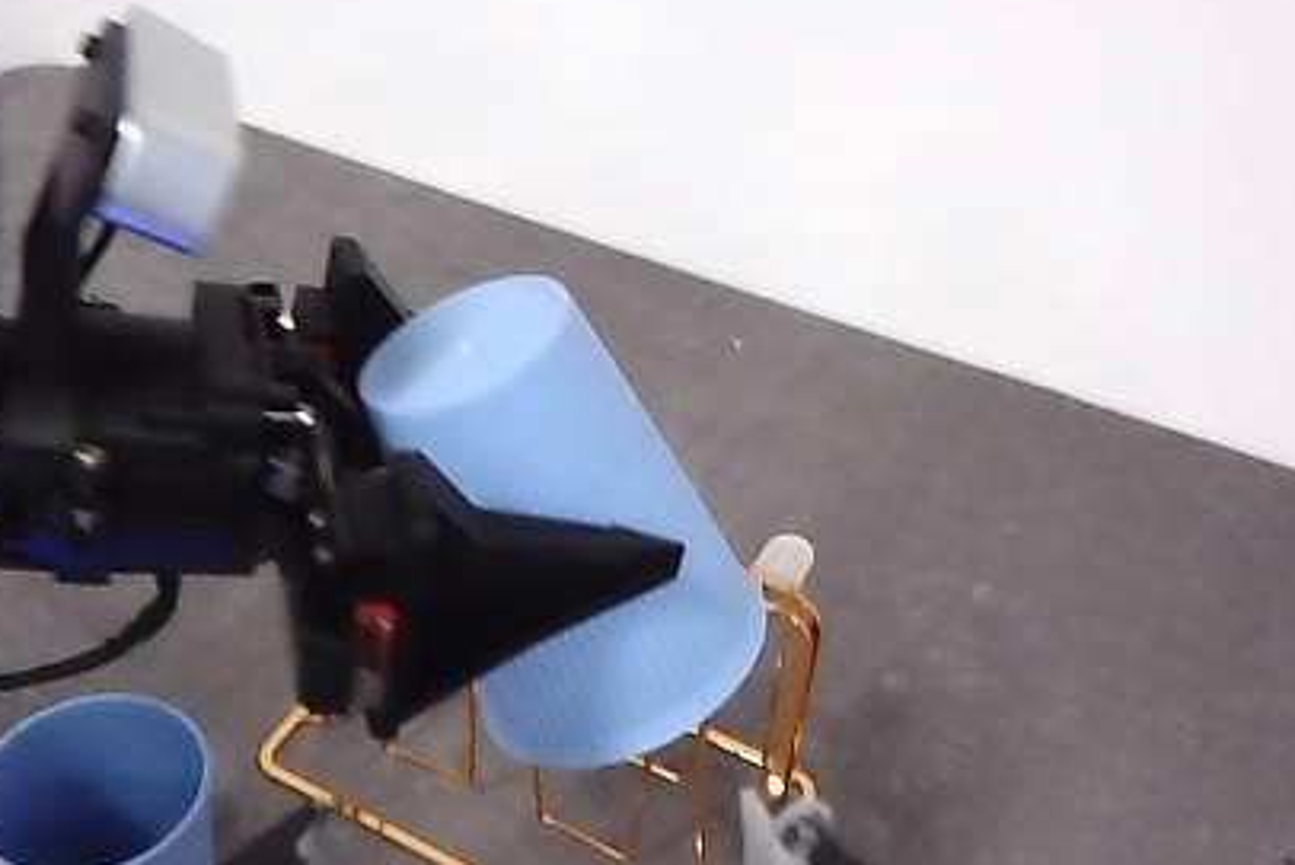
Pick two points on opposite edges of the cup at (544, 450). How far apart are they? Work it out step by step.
Real size: about 12.7 cm
Edge pixels: (482, 286), (657, 746)
Size in the image = sqrt((657 - 482)^2 + (746 - 286)^2) = 492 px
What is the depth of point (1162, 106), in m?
0.748
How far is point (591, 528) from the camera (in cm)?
34.6
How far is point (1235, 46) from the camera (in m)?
0.714
